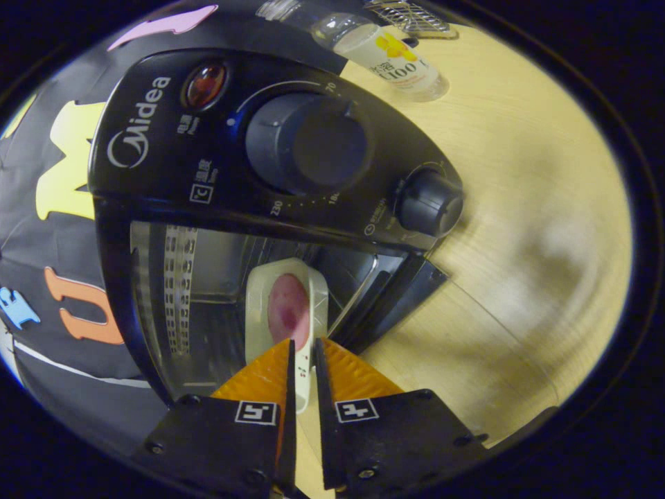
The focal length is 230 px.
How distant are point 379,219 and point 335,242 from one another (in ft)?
0.076

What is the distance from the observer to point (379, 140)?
2.85 inches

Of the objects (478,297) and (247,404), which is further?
(478,297)

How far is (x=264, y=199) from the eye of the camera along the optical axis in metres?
0.066

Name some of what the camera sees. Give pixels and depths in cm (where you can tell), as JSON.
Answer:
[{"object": "oven", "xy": [241, 229], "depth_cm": 6.9}, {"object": "desk", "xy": [519, 208]}]

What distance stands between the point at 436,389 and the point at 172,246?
254mm

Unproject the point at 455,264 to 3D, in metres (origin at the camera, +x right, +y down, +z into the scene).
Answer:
(0.093, 0.012, 0.148)

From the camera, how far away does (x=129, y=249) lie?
5.5cm

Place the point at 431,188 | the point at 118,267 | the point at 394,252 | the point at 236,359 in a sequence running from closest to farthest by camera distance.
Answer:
the point at 118,267, the point at 431,188, the point at 394,252, the point at 236,359

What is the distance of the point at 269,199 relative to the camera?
0.217 ft

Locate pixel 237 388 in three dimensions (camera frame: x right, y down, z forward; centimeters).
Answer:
(-3.9, 6.9, 7.2)

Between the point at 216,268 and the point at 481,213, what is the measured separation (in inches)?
14.89

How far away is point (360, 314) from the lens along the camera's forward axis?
0.541ft

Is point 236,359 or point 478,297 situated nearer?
point 478,297

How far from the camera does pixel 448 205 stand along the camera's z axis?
0.087 meters

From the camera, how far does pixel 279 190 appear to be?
66 millimetres

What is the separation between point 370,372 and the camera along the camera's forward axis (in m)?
0.093
